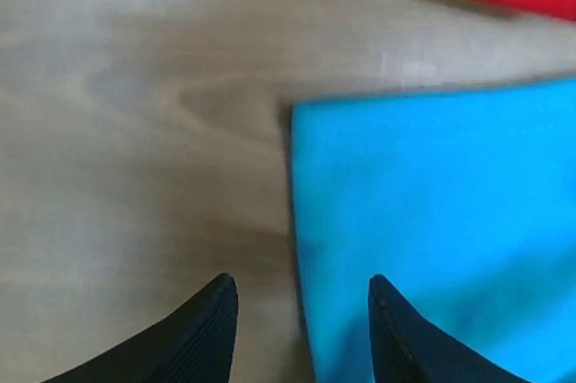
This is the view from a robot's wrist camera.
Operator: How far is it from the fingertips to the cloth seen at 573,225? Reply in plain English.
Robot: Measured at the fingertips, my distance to the cloth seen at 573,225 is 9.2 centimetres.
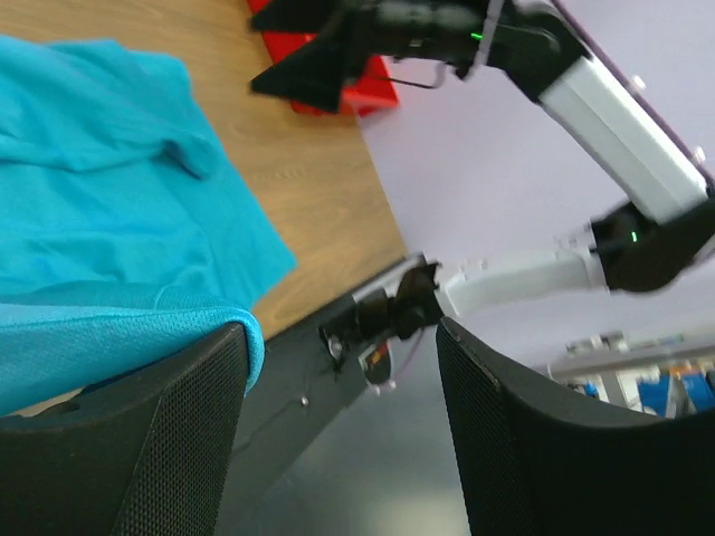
Operator: How far is it from the fingertips to the cloth seen at 137,237? Reply in plain English.
Robot: Measured at the fingertips, my distance to the cloth seen at 137,237 is 31.6 centimetres.
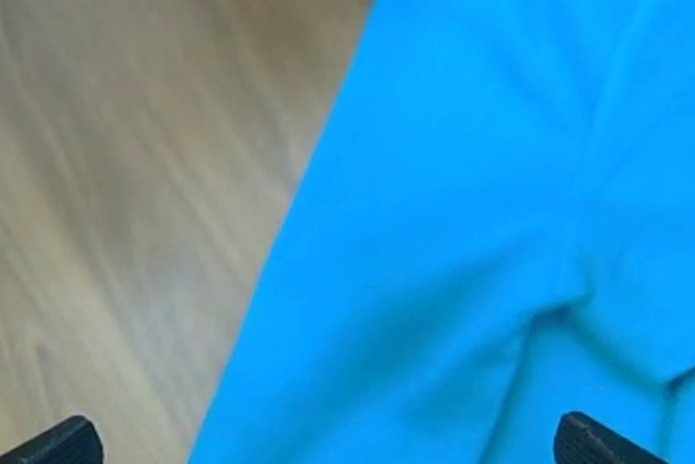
Operator: How far is it from the fingertips to the cloth seen at 655,148? Reply in plain English.
Robot: Measured at the fingertips, my distance to the cloth seen at 655,148 is 20.3 centimetres.
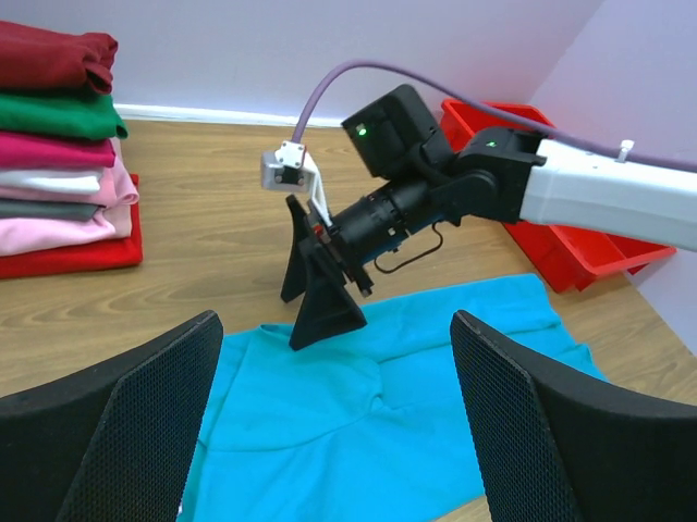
Operator: How far is it from the fingertips to the teal cloth seen at 346,429? Reply in plain English.
Robot: Measured at the fingertips, my distance to the teal cloth seen at 346,429 is 31.5 centimetres.
